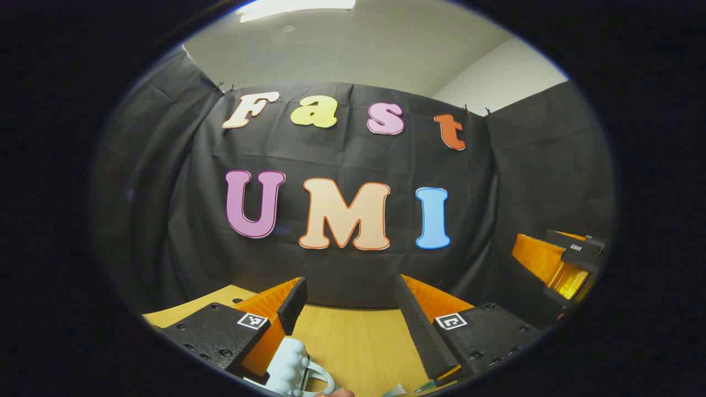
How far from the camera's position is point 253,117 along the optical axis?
26.99 inches

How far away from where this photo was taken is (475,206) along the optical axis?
0.669 m

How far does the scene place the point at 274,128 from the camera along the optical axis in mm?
683

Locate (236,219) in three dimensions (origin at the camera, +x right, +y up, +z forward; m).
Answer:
(-0.493, -0.084, 0.628)

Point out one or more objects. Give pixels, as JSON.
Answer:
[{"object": "counter", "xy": [358, 342]}]

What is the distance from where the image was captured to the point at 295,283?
0.413 feet

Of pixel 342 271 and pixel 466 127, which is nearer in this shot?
pixel 342 271

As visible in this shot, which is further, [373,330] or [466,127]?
[466,127]

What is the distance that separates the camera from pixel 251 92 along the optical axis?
737 millimetres

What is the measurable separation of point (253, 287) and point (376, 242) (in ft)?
1.961

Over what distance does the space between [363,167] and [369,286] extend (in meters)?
0.538

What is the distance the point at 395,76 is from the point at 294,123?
189.0 cm

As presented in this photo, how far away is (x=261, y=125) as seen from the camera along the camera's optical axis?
0.682m

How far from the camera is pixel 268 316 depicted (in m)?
0.071

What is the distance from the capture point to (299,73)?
1.557 m

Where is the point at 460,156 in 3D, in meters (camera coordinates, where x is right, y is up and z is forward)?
(0.534, 0.259, 0.734)

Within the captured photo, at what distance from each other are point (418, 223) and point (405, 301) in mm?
596
